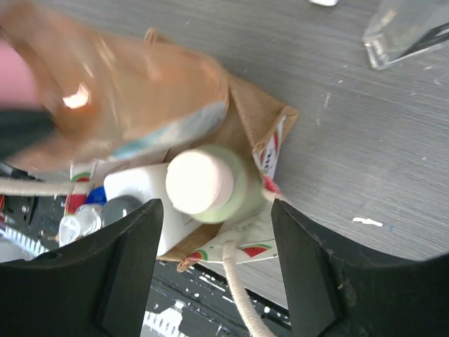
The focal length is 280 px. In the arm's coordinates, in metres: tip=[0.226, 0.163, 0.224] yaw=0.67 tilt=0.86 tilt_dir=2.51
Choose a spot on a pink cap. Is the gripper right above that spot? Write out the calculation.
Pink cap: at (17, 83)
Spot straight below the gripper: (247, 187)
Offset right in the picture ≈ -0.029 m
Offset up in the picture ≈ 0.046 m
Picture right, in the arm's axes = (cos(yaw), sin(yaw)) = (cos(0.67), sin(0.67)) = (0.784, 0.621)
Picture up, in the arm's axes = (-sin(yaw), cos(yaw)) = (-0.621, 0.784)
Move = offset right * picture right + offset up * picture up = -0.029 * (0.784, 0.621) + 0.046 * (-0.621, 0.784) = (-0.051, 0.018) m
Goal = tip + move = (0.226, 0.163) + (-0.051, 0.018) = (0.175, 0.181) m
Distance to move = sqrt((-0.051)^2 + 0.018^2) = 0.054 m
Lined up (within 0.02 m)? 0.054 >= 0.02, so no
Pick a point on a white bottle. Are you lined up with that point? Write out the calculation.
White bottle: at (142, 182)
Spot straight below the gripper: (247, 187)
Offset right in the picture ≈ -0.077 m
Offset up in the picture ≈ 0.005 m
Picture right, in the arm's axes = (cos(yaw), sin(yaw)) = (cos(0.67), sin(0.67)) = (0.784, 0.621)
Picture up, in the arm's axes = (-sin(yaw), cos(yaw)) = (-0.621, 0.784)
Move = offset right * picture right + offset up * picture up = -0.077 * (0.784, 0.621) + 0.005 * (-0.621, 0.784) = (-0.063, -0.044) m
Goal = tip + move = (0.226, 0.163) + (-0.063, -0.044) = (0.163, 0.119) m
Distance to move = sqrt((-0.063)^2 + (-0.044)^2) = 0.077 m
Lined up (within 0.02 m)? 0.077 >= 0.02, so no
